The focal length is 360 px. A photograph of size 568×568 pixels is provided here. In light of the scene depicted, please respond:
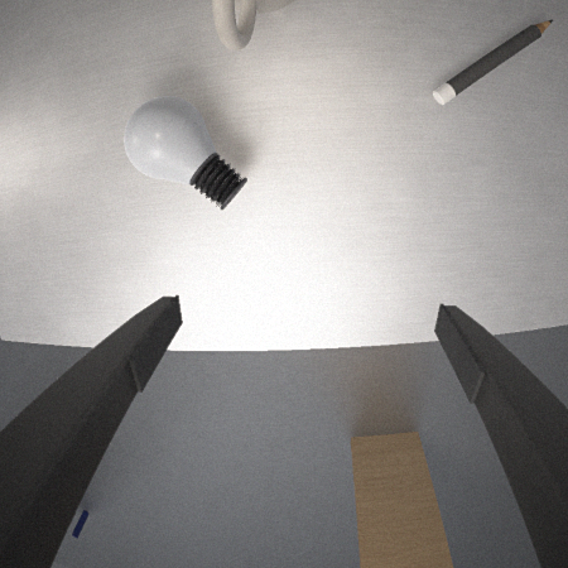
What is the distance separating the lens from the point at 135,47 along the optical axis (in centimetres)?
19.7

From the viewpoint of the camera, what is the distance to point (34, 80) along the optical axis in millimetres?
207

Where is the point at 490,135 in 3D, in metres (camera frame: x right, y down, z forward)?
(0.140, -0.100, 0.203)

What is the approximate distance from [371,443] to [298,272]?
1.333m

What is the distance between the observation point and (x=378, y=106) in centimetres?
20.4

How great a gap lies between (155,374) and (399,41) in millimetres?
1403

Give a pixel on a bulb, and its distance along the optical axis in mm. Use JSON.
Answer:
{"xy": [179, 149], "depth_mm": 183}

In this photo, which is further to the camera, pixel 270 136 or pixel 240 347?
pixel 240 347

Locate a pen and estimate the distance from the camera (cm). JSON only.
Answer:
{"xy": [489, 62], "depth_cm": 17.3}

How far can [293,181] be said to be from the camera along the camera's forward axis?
0.754 ft

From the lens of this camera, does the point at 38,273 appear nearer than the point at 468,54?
No

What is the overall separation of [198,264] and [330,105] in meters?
0.144

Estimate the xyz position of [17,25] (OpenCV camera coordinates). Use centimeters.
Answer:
(-22.8, -20.9, 18.6)

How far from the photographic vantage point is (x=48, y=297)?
28.8 centimetres

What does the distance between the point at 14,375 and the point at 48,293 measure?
177.3 centimetres

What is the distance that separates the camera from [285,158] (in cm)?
22.4

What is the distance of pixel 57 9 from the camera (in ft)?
0.598

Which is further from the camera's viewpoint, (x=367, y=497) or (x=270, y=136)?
(x=367, y=497)

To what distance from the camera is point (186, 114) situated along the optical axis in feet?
0.593
